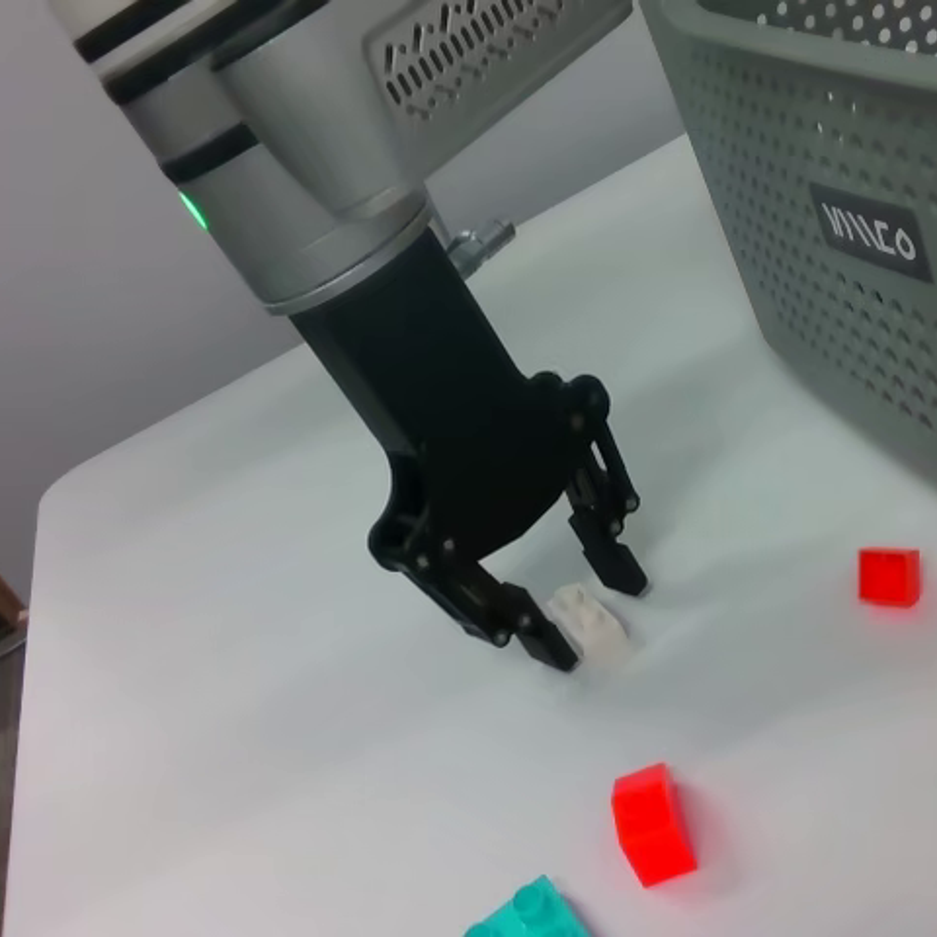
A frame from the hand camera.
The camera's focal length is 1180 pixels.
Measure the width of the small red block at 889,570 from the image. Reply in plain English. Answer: 1.8cm or so.
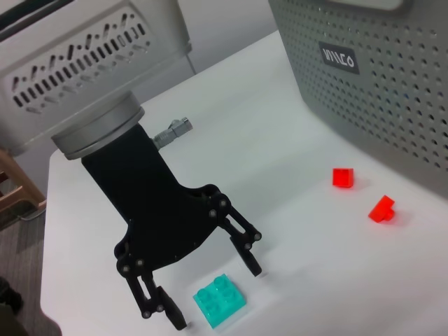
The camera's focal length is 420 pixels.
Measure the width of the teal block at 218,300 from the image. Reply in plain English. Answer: 3.1cm or so.
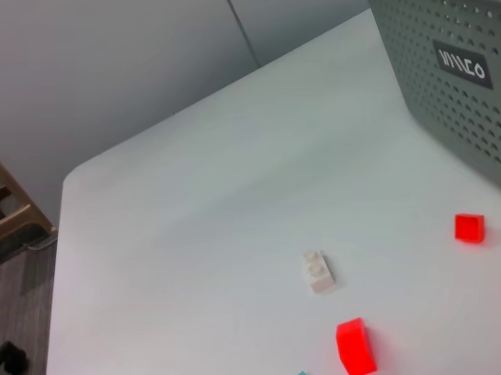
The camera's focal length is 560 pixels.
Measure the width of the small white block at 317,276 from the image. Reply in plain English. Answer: 1.8cm or so.
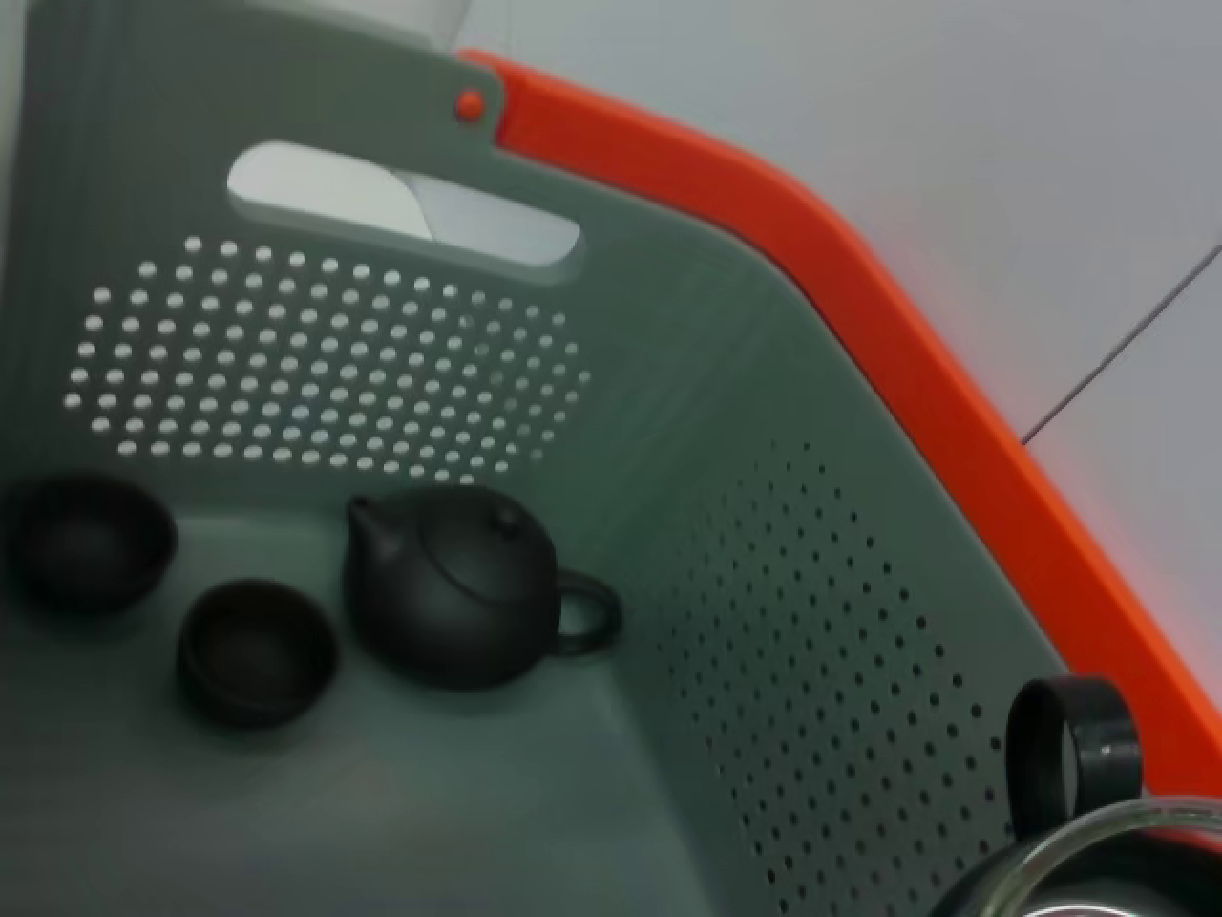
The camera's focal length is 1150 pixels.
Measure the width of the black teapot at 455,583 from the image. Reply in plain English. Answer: 7.8cm or so.
